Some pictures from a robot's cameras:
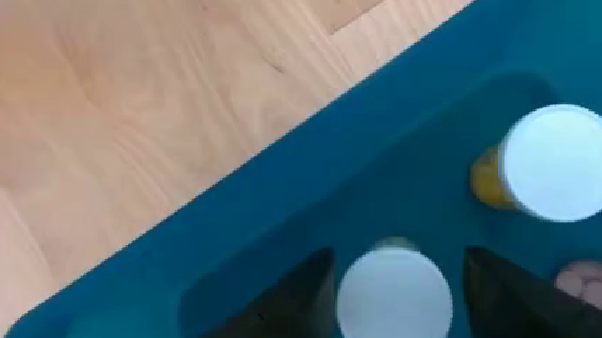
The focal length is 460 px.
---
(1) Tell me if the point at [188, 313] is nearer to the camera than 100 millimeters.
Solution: no
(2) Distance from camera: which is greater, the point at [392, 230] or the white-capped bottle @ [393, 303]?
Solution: the point at [392, 230]
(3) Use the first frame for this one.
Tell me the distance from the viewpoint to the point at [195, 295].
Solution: approx. 176 millimeters
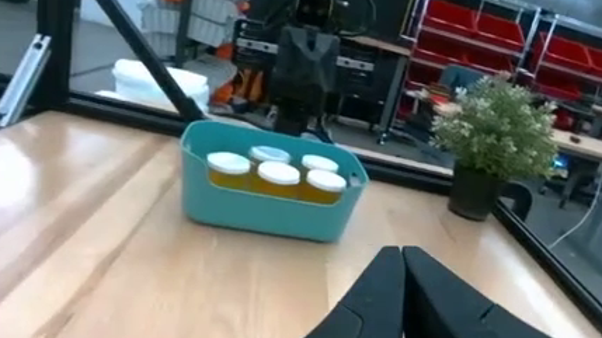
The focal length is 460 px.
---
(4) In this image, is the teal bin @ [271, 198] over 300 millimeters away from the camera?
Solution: yes
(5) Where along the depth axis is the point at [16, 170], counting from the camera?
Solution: approx. 523 millimeters
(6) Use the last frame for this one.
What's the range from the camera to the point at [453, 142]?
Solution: approx. 636 millimeters
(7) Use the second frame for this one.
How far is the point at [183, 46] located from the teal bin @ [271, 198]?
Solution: approx. 2416 millimeters
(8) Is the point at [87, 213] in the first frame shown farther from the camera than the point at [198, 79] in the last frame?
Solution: no
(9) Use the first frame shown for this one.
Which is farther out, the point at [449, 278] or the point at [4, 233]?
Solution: the point at [4, 233]
